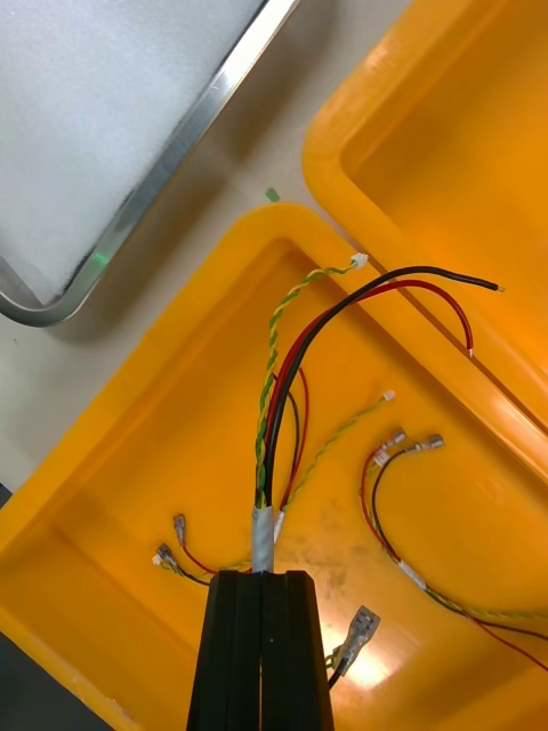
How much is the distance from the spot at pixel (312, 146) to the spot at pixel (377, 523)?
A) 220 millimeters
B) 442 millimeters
A
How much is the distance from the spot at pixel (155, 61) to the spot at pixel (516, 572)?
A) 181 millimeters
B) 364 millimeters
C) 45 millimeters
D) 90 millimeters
B
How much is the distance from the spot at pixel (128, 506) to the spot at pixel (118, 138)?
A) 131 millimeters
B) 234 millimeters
B
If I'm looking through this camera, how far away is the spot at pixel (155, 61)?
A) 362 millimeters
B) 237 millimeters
B
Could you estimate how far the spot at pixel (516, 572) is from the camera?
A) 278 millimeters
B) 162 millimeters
A
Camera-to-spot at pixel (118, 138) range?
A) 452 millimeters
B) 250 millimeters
B
